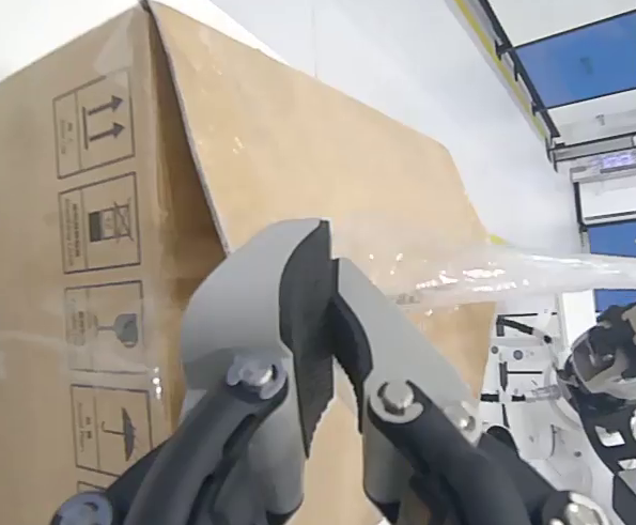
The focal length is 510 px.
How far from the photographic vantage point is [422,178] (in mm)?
341

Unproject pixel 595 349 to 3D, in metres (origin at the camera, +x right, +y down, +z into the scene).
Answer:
(0.187, 0.058, 0.337)

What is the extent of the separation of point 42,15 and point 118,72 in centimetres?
18.4

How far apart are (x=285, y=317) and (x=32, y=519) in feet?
0.652

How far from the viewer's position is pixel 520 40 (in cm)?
374.1

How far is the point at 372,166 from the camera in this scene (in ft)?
0.901

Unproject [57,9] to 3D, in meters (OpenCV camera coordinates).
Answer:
(-0.166, -0.161, 0.320)

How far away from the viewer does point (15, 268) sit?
0.224 meters

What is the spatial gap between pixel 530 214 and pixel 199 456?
14.929ft

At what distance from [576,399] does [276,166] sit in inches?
12.82

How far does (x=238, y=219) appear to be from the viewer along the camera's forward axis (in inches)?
6.58

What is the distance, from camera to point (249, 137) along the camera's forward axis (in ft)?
0.623

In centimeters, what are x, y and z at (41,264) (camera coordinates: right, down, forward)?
(-11.5, 0.1, 21.1)

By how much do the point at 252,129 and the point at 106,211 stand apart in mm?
62

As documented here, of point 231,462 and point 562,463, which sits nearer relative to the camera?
point 231,462

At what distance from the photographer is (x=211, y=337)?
9.8 cm

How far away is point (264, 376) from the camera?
0.295 feet

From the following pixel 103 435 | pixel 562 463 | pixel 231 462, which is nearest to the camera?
pixel 231 462

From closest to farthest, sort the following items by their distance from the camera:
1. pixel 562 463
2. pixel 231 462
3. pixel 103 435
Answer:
pixel 231 462 → pixel 103 435 → pixel 562 463

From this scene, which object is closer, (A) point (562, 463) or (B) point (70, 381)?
(B) point (70, 381)

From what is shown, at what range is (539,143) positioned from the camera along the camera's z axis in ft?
15.983

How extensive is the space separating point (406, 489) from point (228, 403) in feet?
0.107
